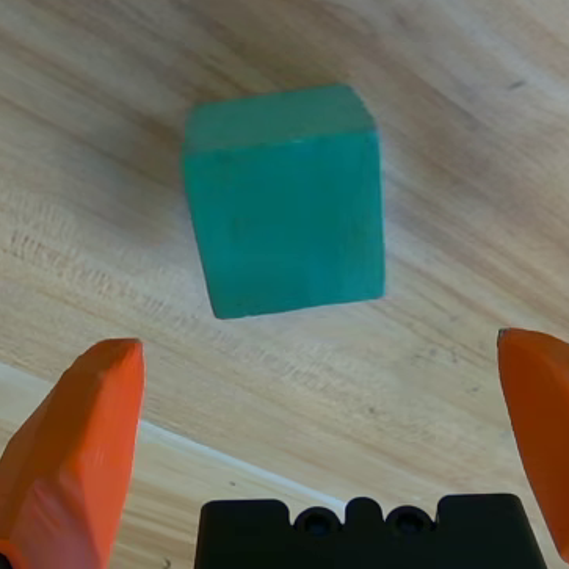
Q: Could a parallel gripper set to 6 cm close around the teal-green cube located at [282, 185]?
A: Yes
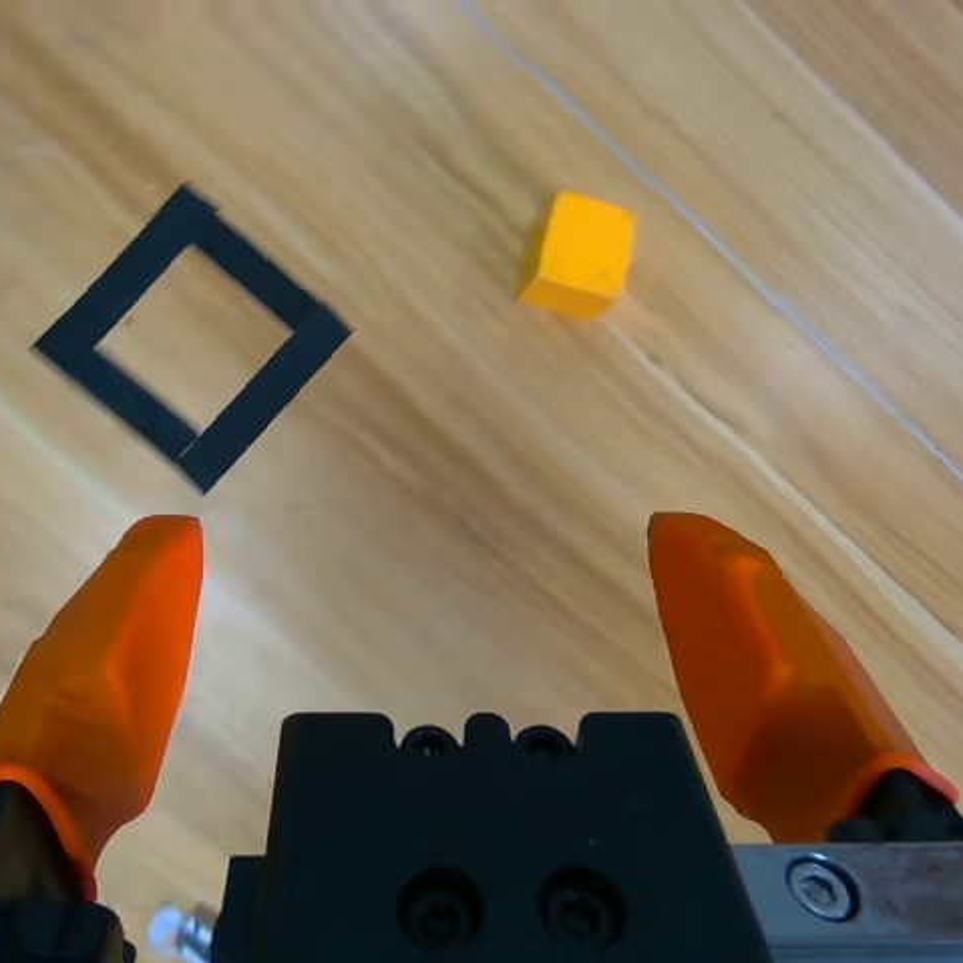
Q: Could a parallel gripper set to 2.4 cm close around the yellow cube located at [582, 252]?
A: No
